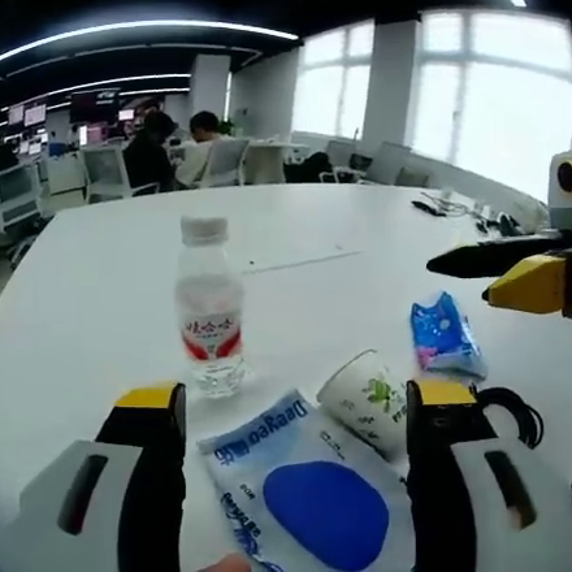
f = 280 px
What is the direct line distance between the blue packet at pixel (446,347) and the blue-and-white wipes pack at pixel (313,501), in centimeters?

Approximately 24.7 centimetres.

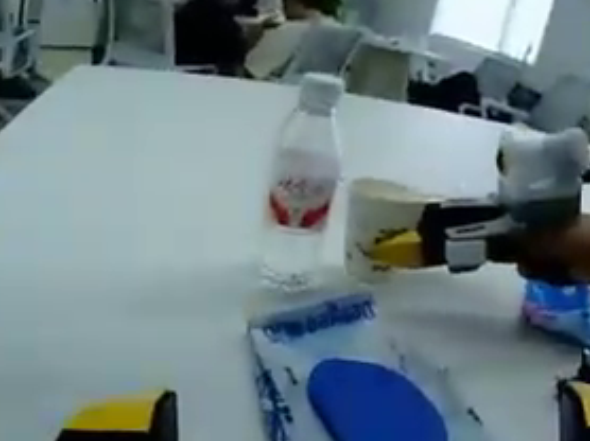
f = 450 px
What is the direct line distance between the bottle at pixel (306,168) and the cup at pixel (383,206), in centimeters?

Approximately 8.0 centimetres.

